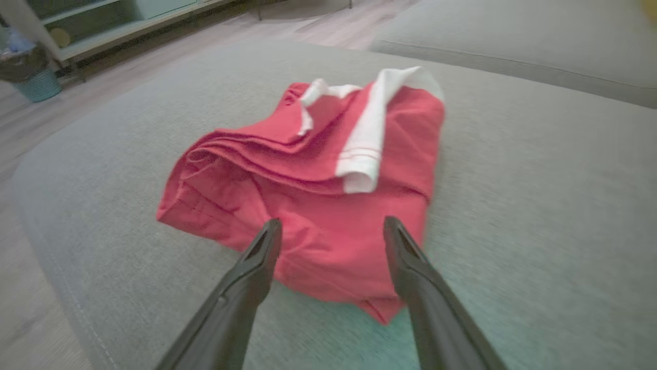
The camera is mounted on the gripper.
<question>closest to cam between point (415, 61) and point (94, 60)?</question>
<answer>point (415, 61)</answer>
<question>How far away does point (129, 281) sit from the point where this was shot? (in centimeters) Digits only.</question>
<answer>17.8</answer>
<question>How far is point (329, 94) from me, looking through this camera? (in centimeters) Digits only.</question>
<answer>14.3</answer>
<question>Measure the straight-line distance from point (505, 68) to point (305, 307). (in centimeters) Digits only.</question>
<answer>51.6</answer>
